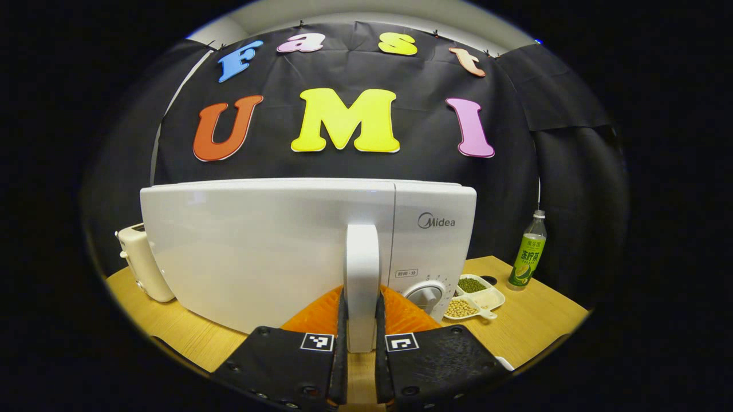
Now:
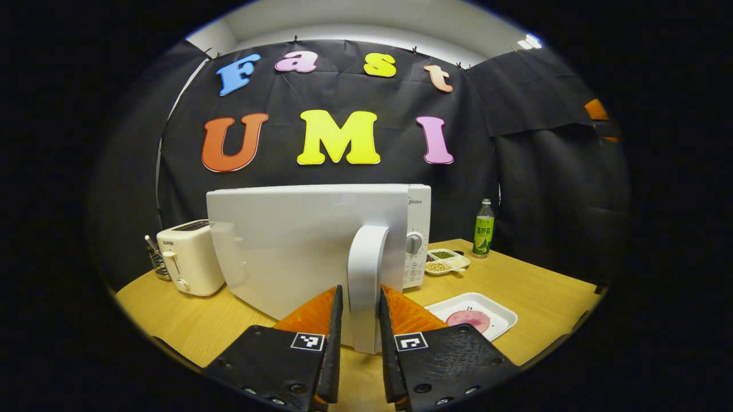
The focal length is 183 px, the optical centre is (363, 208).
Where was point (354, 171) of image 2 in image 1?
[366, 161]
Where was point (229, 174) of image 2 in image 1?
[217, 164]
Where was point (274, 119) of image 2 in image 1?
[269, 101]
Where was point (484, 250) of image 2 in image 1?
[524, 281]
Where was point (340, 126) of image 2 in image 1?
[348, 105]
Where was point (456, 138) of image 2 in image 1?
[494, 129]
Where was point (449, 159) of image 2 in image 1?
[489, 152]
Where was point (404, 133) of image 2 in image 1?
[431, 117]
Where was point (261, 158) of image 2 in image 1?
[251, 145]
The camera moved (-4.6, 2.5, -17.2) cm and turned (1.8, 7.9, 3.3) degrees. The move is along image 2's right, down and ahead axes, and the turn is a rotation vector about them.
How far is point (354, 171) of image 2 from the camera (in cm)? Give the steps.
Match in image 1: (366, 161)
Lens distortion: too large to triangulate
Depth ≈ 69.3 cm
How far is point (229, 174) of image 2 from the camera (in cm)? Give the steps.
Match in image 1: (217, 164)
Lens distortion: too large to triangulate
Depth ≈ 58.1 cm
